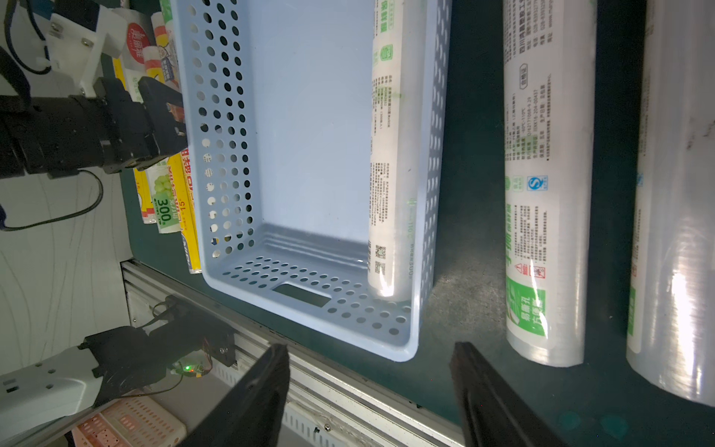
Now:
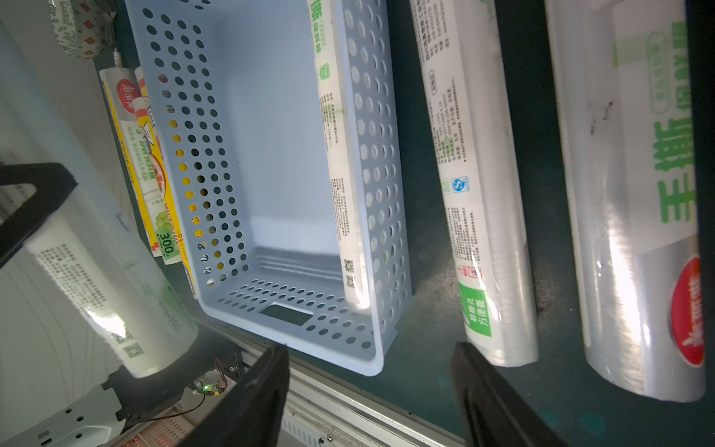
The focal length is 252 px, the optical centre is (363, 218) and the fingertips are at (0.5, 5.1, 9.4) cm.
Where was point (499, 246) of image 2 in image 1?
[566, 248]
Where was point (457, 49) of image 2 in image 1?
[560, 46]
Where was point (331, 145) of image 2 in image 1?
[381, 129]
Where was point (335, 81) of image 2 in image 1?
[397, 64]
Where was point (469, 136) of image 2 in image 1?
[558, 136]
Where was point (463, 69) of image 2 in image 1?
[562, 67]
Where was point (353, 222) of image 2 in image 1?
[392, 209]
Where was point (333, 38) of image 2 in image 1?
[402, 20]
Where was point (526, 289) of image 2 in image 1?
[583, 293]
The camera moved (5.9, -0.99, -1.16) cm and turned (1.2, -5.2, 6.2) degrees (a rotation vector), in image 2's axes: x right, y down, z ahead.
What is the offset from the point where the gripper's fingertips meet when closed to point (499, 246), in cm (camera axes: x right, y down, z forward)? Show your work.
Same point in image 1: (566, 248)
Lens distortion: small
Corrected for the turn = (566, 248) rotated by (-1.2, 5.2, -6.2) degrees = (610, 231)
Shift in x = 610 - 499 = 111 px
Pixels from centre = 610 - 363 = 247 px
Depth = (focal length · move right - pixels from centre · move ahead) / shift = (252 · 5.9 - 247 · (-1.16)) / 111 = (1486.8 - (-286.52)) / 111 = 1773.32 / 111 = 16.0 cm
Right of the camera ≈ 8.6 cm
Down from the camera ≈ 1.6 cm
Offset = (right, down, depth) - fingertips = (8.6, 1.6, 16.0) - (0.5, 5.1, 9.4) = (8.1, -3.5, 6.6) cm
Would closing now pinch that exact spot? no
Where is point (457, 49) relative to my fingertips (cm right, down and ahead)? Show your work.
Same point in image 1: (560, 46)
Lens distortion: small
Corrected for the turn = (560, 46) rotated by (-1.2, 5.2, -6.2) degrees = (575, 18)
Shift in x = 575 - 457 = 118 px
Pixels from centre = 575 - 363 = 212 px
Depth = (focal length · move right - pixels from centre · move ahead) / shift = (252 · 5.9 - 212 · (-1.16)) / 118 = (1486.8 - (-245.92)) / 118 = 1732.72 / 118 = 14.7 cm
Right of the camera ≈ 5.5 cm
Down from the camera ≈ -9.2 cm
Offset = (right, down, depth) - fingertips = (5.5, -9.2, 14.7) - (0.5, 5.1, 9.4) = (5.0, -14.3, 5.3) cm
Would closing now pinch that exact spot? no
